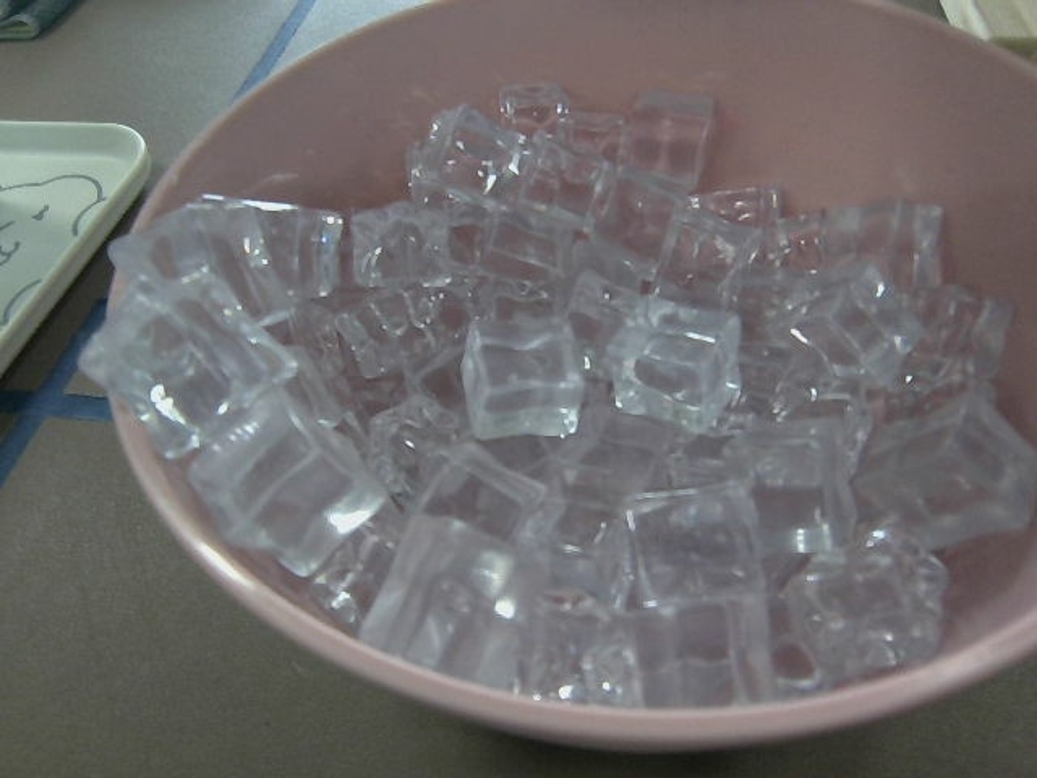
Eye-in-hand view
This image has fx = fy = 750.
The ice @ (520,365): how wide?
a. 0.05 m
b. 0.08 m
c. 0.15 m
d. 0.03 m
Answer: d. 0.03 m
What's the camera's distance to the ice @ (520,365)?
a. 0.17 m
b. 0.27 m
Answer: a. 0.17 m
